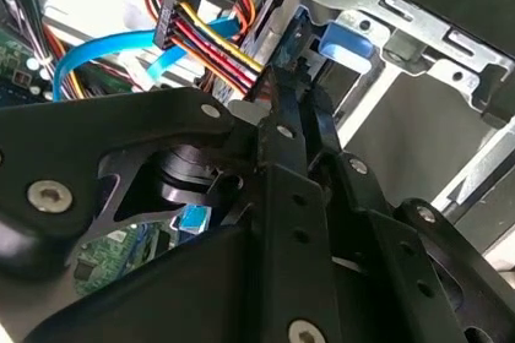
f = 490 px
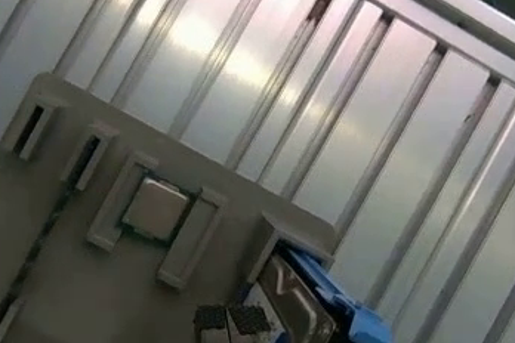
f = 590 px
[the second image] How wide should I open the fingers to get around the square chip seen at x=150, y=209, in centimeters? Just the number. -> 3.1
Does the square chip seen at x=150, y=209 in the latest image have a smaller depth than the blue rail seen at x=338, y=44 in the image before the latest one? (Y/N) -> N
